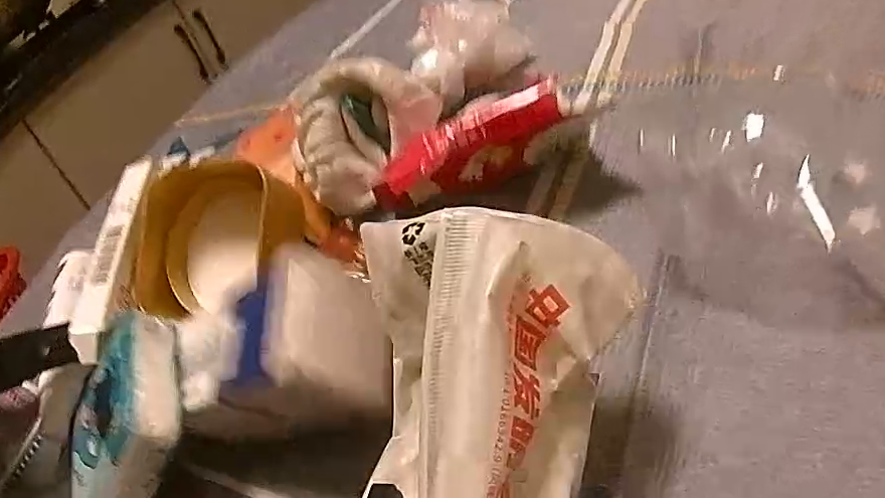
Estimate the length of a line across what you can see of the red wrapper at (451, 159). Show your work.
Real span ≈ 7.6 cm
Opposite edges: (376, 197), (562, 104)
Span in the image = sqrt((562 - 376)^2 + (197 - 104)^2) = 208 px
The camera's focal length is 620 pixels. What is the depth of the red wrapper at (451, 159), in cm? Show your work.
Distance from the camera = focal length * real span / span in the image = 620 * 7.6 / 208 = 22.7 cm
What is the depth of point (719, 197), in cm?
21.2
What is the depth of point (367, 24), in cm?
44.2
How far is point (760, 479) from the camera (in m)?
0.146
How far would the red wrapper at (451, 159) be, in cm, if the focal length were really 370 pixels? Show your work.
Distance from the camera = focal length * real span / span in the image = 370 * 7.6 / 208 = 13.5 cm
